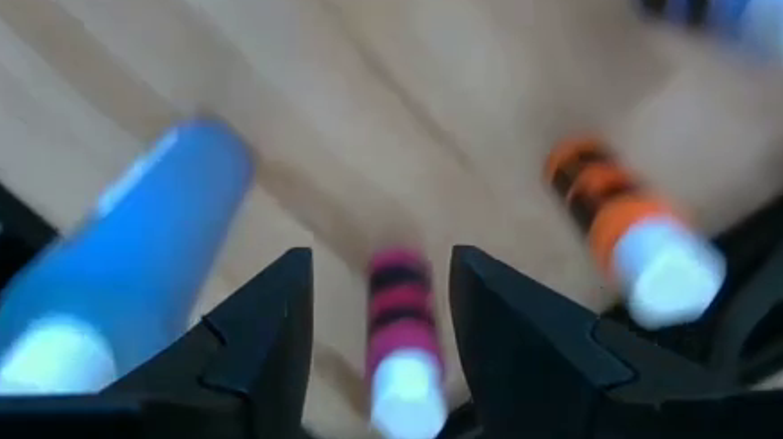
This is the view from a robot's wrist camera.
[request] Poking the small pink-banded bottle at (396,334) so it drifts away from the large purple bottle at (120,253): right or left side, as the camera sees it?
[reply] left
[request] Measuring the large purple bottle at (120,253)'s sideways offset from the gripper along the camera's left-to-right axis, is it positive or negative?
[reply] negative
